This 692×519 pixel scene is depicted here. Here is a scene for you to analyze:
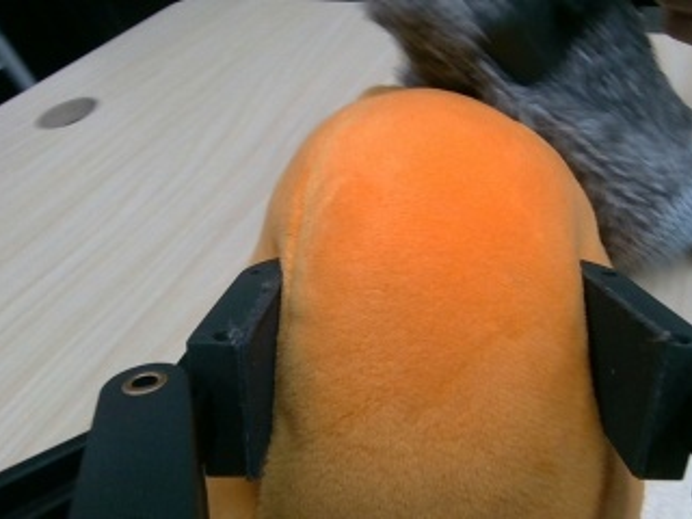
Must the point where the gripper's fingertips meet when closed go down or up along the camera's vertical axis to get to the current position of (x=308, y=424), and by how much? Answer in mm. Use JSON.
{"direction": "down", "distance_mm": 19}

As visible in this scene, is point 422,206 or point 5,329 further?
point 5,329

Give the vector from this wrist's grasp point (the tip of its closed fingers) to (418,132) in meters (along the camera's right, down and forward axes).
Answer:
(-0.005, -0.031, -0.025)

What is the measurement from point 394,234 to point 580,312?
37mm

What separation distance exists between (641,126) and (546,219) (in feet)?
0.281

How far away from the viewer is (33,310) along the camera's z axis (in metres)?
0.259

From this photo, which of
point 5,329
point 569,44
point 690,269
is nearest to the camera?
point 569,44

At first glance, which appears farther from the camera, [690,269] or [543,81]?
[690,269]

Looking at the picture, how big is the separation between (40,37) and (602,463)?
2.077m

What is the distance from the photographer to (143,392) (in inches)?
2.49

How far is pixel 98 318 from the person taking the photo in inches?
9.68

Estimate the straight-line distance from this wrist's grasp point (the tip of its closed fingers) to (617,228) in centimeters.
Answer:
8.0

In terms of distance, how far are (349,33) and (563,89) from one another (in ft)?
1.138

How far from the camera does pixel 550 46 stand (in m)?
0.118

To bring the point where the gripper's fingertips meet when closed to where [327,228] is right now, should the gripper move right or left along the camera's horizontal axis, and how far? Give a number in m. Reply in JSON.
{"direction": "left", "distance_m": 0.022}

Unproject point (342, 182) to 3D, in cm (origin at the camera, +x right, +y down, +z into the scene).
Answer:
(0.0, -1.3, 8.3)

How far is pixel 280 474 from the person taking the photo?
0.244 feet

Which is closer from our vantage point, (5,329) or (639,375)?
(639,375)

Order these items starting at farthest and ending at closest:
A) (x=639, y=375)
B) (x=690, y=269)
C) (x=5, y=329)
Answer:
1. (x=5, y=329)
2. (x=690, y=269)
3. (x=639, y=375)

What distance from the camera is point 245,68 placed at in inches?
16.33

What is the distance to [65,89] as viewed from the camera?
44.7cm

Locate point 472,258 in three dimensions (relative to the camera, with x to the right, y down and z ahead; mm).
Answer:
(21, 0, 77)

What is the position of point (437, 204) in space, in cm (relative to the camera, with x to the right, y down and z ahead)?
(1.6, -0.9, 7.9)

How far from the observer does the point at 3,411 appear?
219mm

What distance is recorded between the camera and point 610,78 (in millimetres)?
128

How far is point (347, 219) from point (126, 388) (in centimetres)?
4.0

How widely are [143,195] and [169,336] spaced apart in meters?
0.122
